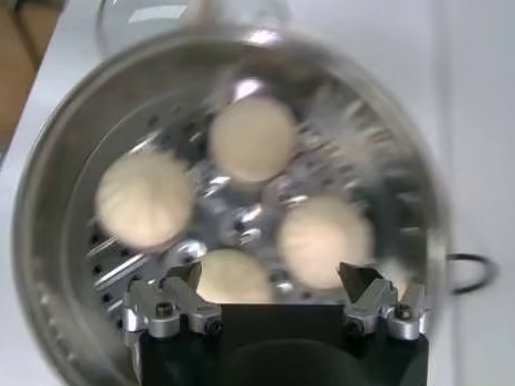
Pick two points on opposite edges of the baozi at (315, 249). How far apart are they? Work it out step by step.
Actual span: about 6.8 cm
Opposite edges: (291, 269), (356, 215)
Apparent span = sqrt((356 - 291)^2 + (269 - 215)^2) = 85 px
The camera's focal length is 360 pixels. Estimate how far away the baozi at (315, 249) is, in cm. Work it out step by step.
Distance = focal length * actual span / apparent span = 360 * 6.8 / 85 = 28.8 cm
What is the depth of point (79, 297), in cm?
27.5
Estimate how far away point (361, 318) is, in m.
0.15
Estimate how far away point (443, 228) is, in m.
0.26
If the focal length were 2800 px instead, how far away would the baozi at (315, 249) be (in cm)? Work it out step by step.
Distance = focal length * actual span / apparent span = 2800 * 6.8 / 85 = 224.0 cm
